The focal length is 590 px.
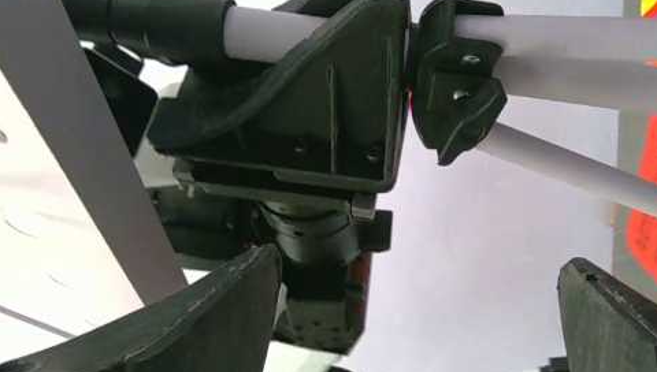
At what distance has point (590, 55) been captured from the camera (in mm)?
188

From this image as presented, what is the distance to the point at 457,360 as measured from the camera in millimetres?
825

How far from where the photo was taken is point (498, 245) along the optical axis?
84.9cm

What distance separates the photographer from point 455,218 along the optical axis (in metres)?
0.858

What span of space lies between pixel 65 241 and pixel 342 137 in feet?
0.365

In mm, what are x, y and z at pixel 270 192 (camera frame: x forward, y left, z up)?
(260, 23, -3)

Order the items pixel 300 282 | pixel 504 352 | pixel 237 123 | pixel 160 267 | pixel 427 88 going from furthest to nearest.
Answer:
pixel 504 352 → pixel 300 282 → pixel 160 267 → pixel 237 123 → pixel 427 88

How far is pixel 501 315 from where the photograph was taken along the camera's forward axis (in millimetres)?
832

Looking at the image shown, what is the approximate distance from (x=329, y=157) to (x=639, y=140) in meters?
0.612

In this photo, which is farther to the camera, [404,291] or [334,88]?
[404,291]

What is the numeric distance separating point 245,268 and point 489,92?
10.4cm

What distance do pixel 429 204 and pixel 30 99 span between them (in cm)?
72.0

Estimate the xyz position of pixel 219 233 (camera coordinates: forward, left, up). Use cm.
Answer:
(33.8, 5.8, -2.6)

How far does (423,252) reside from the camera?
85.2cm

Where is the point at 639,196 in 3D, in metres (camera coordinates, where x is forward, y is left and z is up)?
(0.224, -0.127, -0.004)

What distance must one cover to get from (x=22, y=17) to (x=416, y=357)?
2.439ft

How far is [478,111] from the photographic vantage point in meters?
0.195

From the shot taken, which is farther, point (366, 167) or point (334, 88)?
point (366, 167)

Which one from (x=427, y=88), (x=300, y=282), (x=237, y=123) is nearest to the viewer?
(x=427, y=88)

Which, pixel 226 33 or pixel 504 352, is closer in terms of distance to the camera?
pixel 226 33

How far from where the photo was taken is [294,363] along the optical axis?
445 millimetres

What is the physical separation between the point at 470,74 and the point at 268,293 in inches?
4.00

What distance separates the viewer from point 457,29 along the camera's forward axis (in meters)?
0.192
